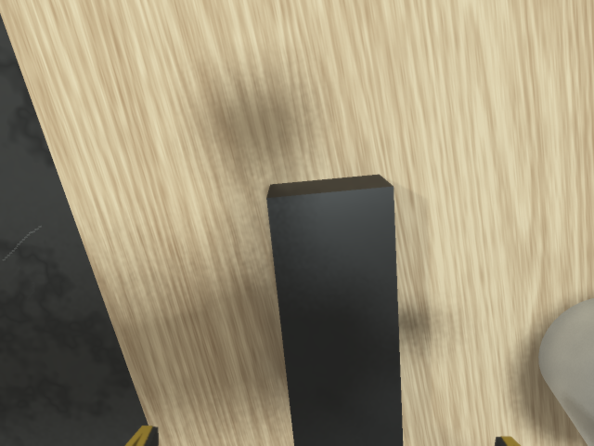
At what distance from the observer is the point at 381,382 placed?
0.20 meters

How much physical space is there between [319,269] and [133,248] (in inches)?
3.67

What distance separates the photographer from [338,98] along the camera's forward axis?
19.8cm

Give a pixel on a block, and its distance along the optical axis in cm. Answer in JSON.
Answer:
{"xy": [339, 308], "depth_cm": 19.1}

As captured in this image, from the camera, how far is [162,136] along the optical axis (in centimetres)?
20.2

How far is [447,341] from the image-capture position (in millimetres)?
230

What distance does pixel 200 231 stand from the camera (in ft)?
0.70

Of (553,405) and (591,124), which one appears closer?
(591,124)

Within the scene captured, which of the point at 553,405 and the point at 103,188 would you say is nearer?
the point at 103,188

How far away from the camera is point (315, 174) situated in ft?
0.68

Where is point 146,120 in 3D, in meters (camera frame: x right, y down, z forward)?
(-0.067, -0.046, 0.200)

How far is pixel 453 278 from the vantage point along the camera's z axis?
0.726 ft

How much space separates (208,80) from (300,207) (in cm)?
7.1

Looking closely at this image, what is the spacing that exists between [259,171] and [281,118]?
0.03 m

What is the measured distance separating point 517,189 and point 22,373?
264 mm

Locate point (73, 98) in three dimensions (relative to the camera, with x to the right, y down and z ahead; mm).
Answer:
(-98, -55, 198)

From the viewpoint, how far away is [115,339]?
22.9 cm

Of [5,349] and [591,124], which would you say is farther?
[5,349]
